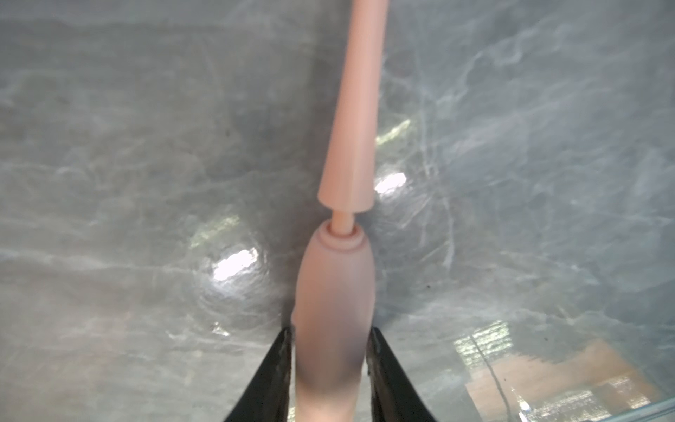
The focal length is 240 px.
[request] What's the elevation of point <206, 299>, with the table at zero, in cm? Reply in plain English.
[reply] Its height is 0.0cm.
